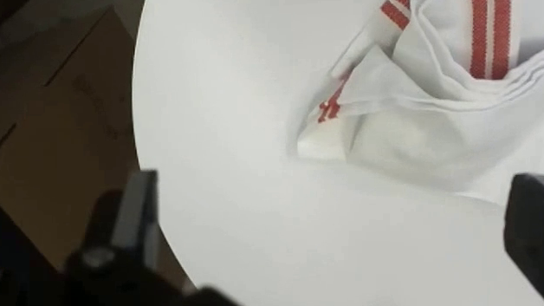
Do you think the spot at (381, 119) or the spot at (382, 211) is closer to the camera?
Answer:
the spot at (381, 119)
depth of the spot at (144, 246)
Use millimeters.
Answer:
approx. 123 millimetres
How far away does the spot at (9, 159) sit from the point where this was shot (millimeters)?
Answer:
approx. 1125 millimetres
